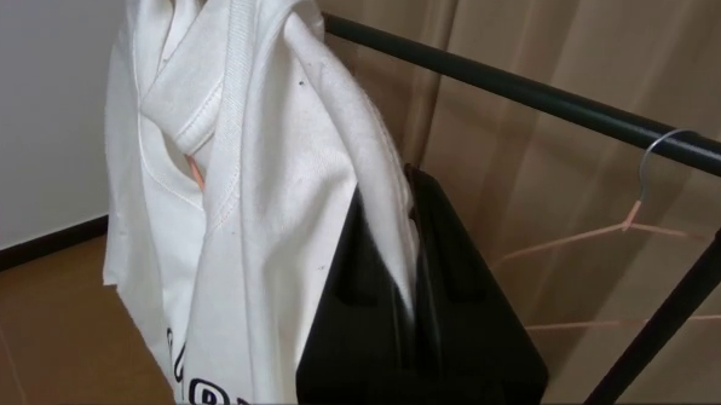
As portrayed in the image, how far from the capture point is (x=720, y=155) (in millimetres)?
262

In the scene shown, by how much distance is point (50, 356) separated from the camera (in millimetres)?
1277

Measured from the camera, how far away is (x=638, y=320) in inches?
23.96

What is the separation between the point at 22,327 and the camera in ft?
4.43

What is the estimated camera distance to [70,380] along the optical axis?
122.3cm

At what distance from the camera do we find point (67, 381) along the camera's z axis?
1219mm

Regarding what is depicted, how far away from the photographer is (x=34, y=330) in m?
1.35

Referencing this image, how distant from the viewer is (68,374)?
4.056 ft

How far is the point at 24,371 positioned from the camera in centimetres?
123.2
